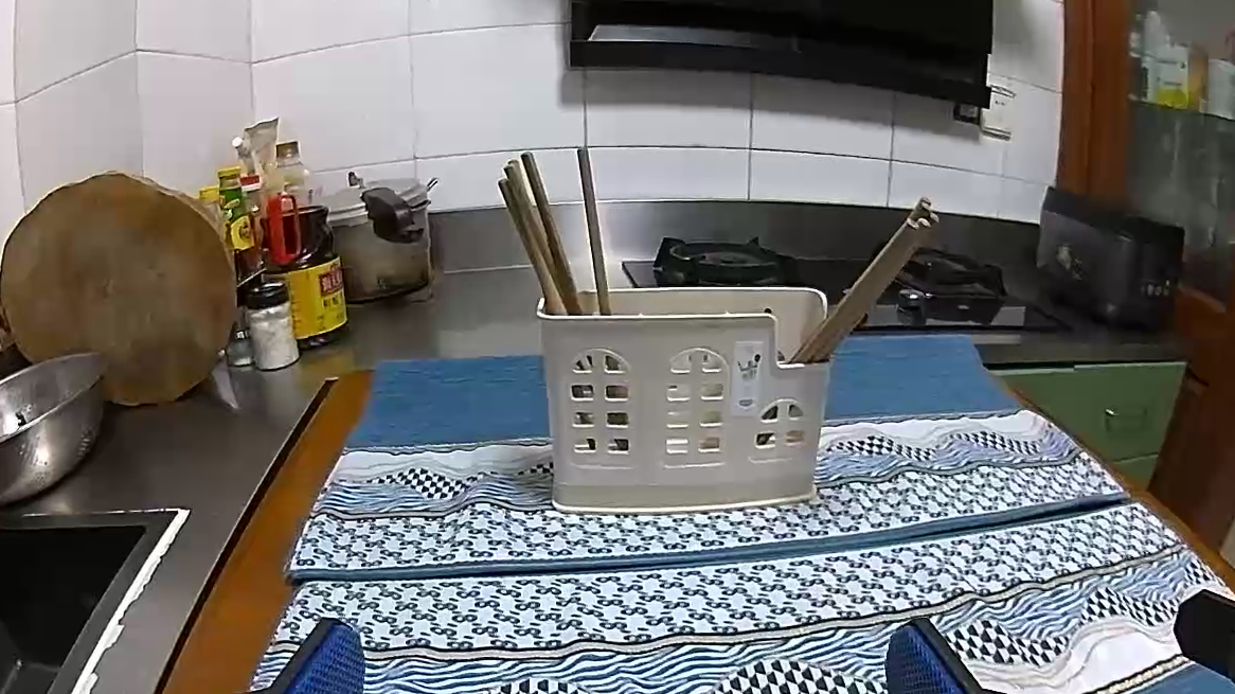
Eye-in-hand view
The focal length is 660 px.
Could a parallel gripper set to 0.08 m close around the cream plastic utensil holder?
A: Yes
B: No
B
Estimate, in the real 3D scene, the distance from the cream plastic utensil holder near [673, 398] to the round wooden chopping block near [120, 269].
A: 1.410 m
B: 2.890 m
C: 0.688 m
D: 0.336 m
C
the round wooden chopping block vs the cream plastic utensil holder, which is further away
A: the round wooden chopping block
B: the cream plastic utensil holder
A
